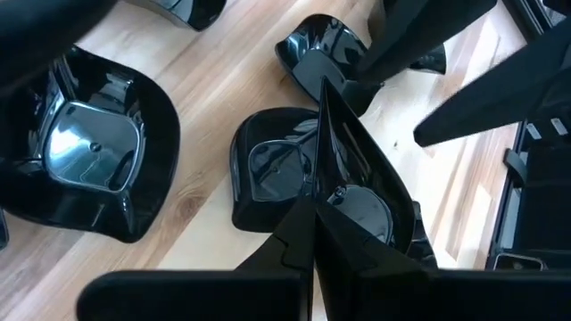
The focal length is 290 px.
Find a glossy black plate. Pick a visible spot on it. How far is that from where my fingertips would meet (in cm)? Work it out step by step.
Where the fingertips would meet: at (314, 213), depth ≈ 11.0 cm
Glossy black plate: at (90, 129), depth ≈ 16.2 cm
Forward = object depth − fingertip depth = 16.2 − 11.0 = 5.2 cm
Right of the fingertips ≈ -12.1 cm
Down from the fingertips ≈ -3.8 cm
Straight-line distance = √(forward² + right² + down²) = √(5.2² + (-12.1)² + (-3.8)²) = 13.7 cm
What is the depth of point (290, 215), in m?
0.088
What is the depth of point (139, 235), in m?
0.170
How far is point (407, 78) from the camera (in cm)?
33.0
